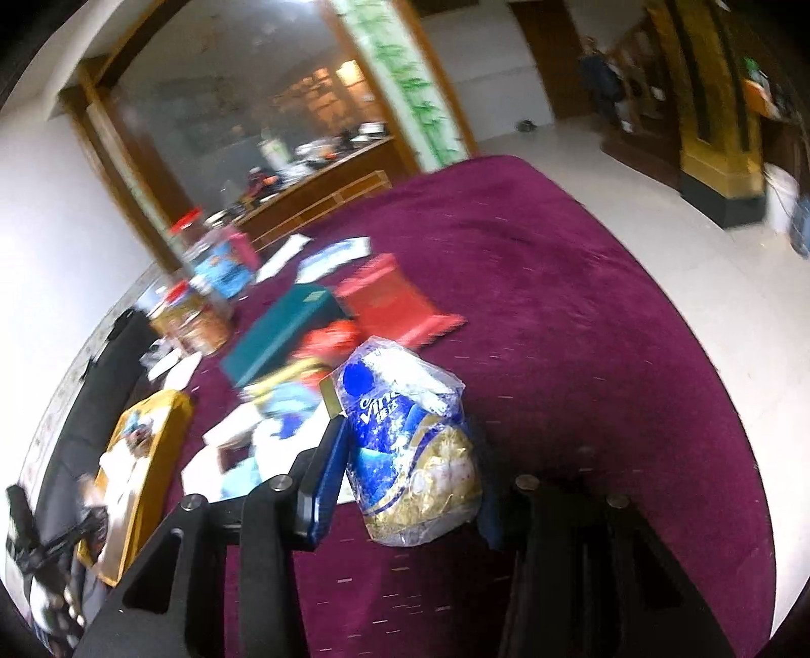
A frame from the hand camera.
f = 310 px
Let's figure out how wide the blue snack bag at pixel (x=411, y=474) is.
Probably around 1.6 inches.
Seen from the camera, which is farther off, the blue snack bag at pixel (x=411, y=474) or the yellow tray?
My answer is the yellow tray.
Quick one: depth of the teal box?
Its depth is about 12.3 inches.
